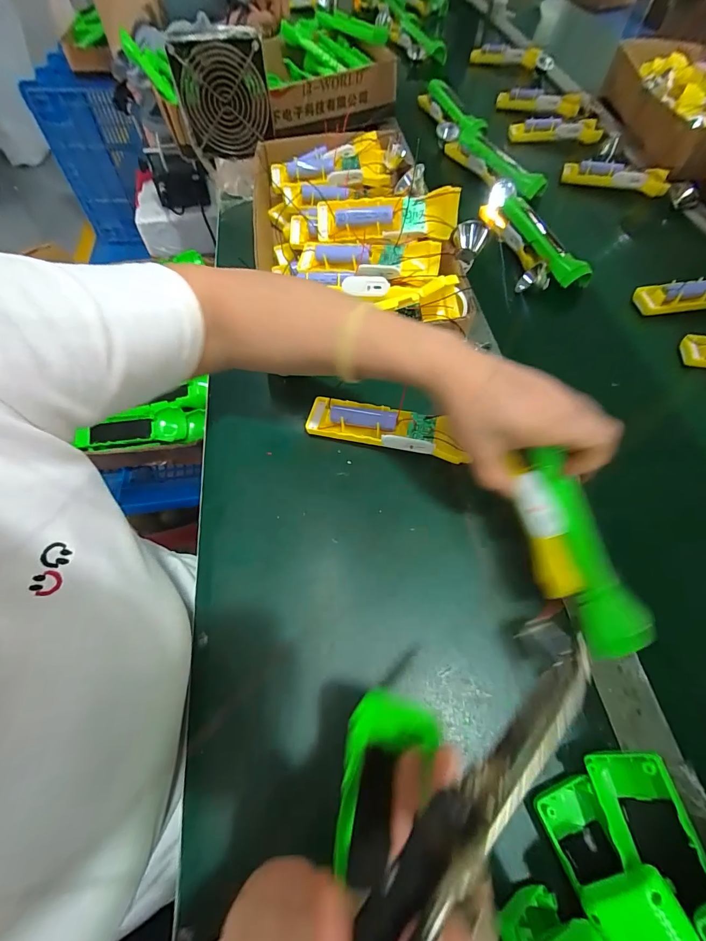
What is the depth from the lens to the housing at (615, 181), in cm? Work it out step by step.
Opposite edges: (562, 169), (670, 185)
Real span parallel to the image plane ≈ 18.4 cm
Apparent span = sqrt((670 - 562)^2 + (185 - 169)^2) = 109 px
Focal length ≈ 380 px
Depth = focal length * real span / apparent span = 380 * 18.4 / 109 = 64.1 cm
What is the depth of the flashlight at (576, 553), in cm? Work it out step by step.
Opposite edges: (517, 457), (625, 657)
Real span parallel to the image plane ≈ 16.1 cm
Apparent span = sqrt((625 - 517)^2 + (657 - 457)^2) = 227 px
Depth = focal length * real span / apparent span = 380 * 16.1 / 227 = 27.0 cm
